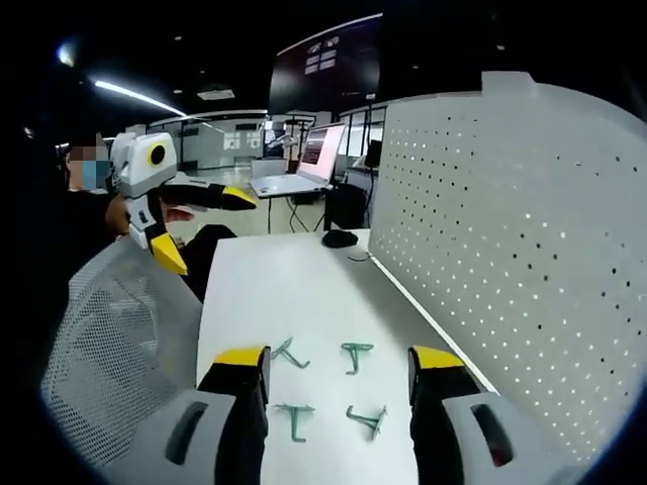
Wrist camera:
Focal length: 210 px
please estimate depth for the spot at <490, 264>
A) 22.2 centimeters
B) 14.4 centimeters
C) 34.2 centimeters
A)
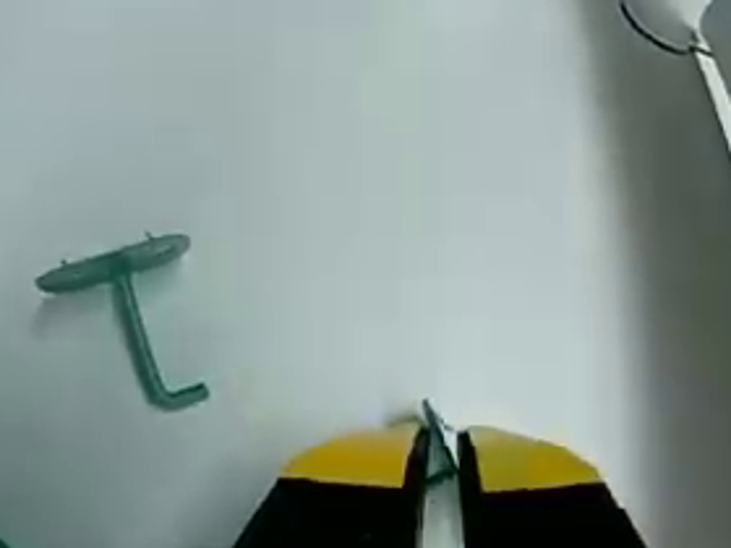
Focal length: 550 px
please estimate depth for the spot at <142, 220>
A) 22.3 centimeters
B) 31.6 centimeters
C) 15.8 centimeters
C)
